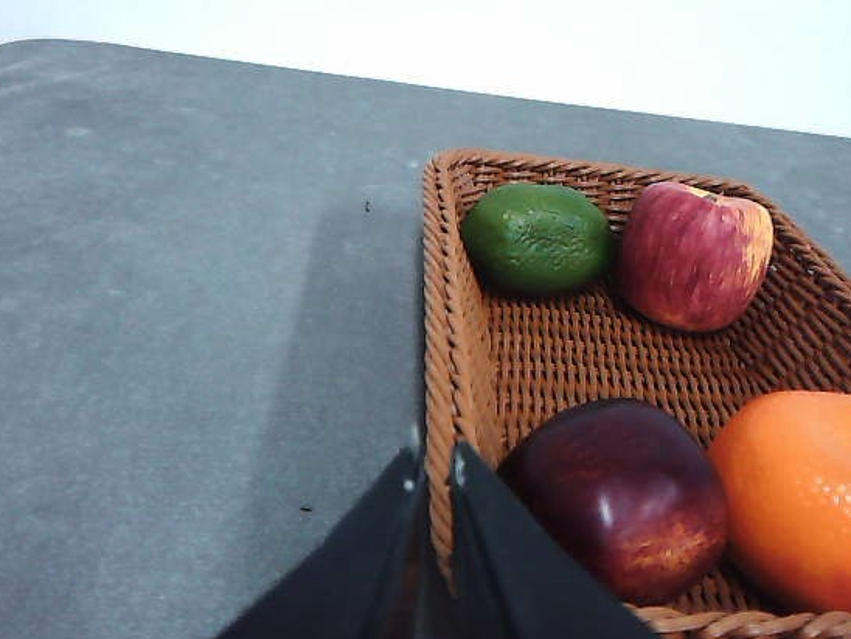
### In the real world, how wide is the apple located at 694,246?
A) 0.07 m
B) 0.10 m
A) 0.07 m

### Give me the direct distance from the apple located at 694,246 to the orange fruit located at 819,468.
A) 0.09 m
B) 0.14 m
B) 0.14 m

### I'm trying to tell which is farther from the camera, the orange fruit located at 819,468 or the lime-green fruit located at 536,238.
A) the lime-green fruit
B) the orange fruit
A) the lime-green fruit

